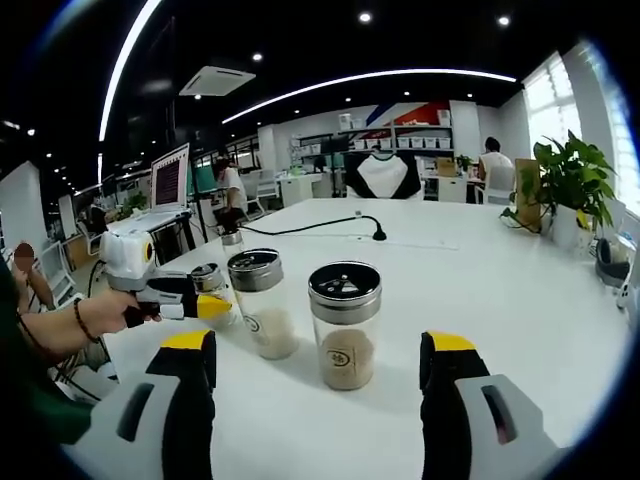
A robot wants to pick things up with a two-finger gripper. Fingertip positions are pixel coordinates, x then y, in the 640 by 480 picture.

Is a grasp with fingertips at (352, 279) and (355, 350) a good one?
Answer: Yes

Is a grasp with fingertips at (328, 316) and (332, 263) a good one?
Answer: No

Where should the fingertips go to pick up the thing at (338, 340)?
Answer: [[300, 311], [393, 306]]

